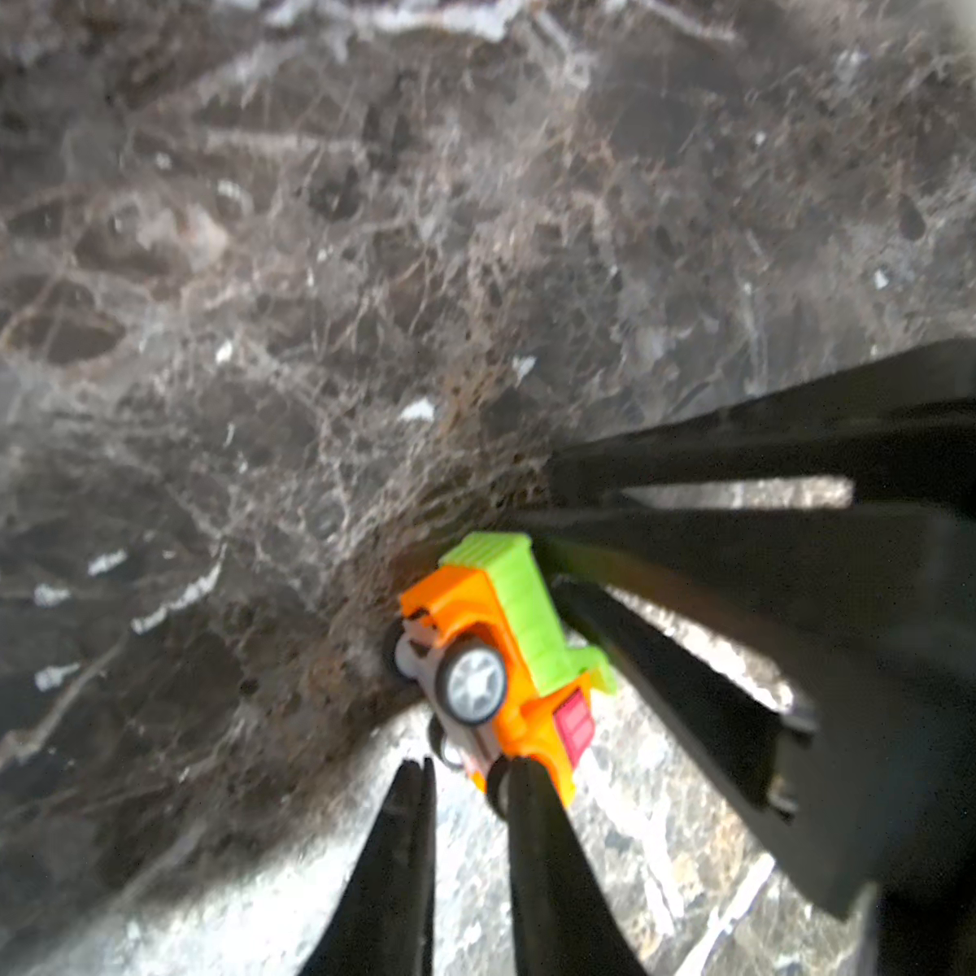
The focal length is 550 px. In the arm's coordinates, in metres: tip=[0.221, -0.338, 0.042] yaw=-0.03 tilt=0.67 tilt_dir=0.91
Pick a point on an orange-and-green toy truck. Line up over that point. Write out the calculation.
Orange-and-green toy truck: pixel (494, 643)
Where the gripper would land: (460, 771)
Gap right in the picture ~ 0.005 m
Gap up in the picture ~ 0.021 m
Picture right, in the arm's axes = (cos(yaw), sin(yaw)) = (cos(-0.03), sin(-0.03)) = (1.000, -0.030)
Picture up, in the arm's axes = (-sin(yaw), cos(yaw)) = (0.030, 1.000)
Move = gap right * picture right + gap up * picture up = 0.005 * (1.000, -0.030) + 0.021 * (0.030, 1.000) = (0.006, 0.021) m
Target = tip + move = (0.221, -0.338) + (0.006, 0.021) = (0.227, -0.317) m
Length of the move = sqrt(0.006**2 + 0.021**2) = 0.022 m
Lined up before moving (within 0.02 m)? 0.022 >= 0.02, so no
